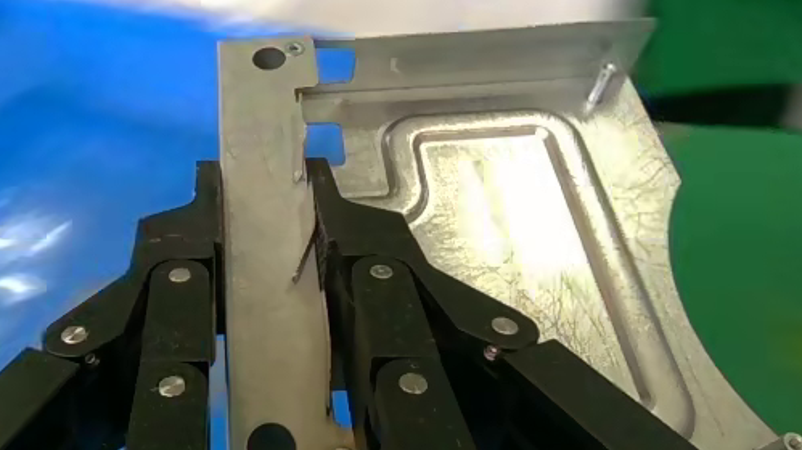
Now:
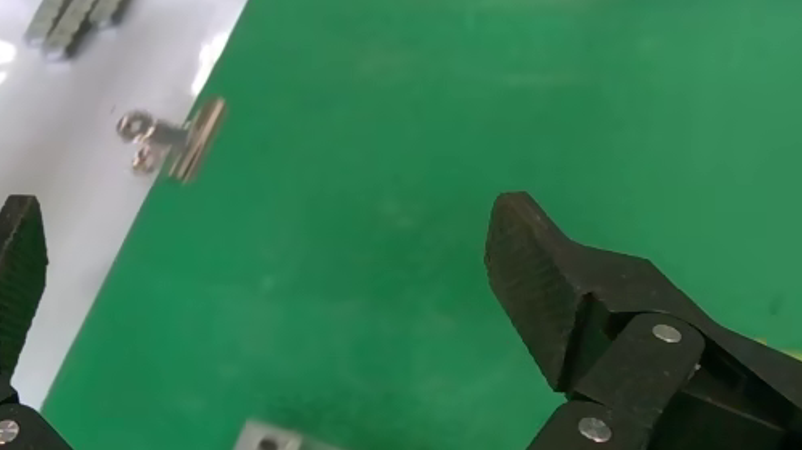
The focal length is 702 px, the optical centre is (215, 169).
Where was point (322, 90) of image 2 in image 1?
out of view
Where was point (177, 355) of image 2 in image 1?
out of view
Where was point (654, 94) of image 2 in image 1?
out of view
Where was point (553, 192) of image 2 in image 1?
out of view
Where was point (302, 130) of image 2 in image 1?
out of view
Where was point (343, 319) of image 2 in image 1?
out of view
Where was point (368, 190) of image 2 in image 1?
out of view
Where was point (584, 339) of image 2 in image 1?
on the gripper
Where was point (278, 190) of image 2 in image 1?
out of view
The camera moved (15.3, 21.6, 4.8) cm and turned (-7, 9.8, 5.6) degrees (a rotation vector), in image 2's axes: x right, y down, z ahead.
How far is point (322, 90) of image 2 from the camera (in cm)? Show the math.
In image 1: out of view, so can't triangulate
Depth by eye ~ 46.2 cm
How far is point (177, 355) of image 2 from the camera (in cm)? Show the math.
In image 1: out of view, so can't triangulate
Depth by eye ~ 34.0 cm
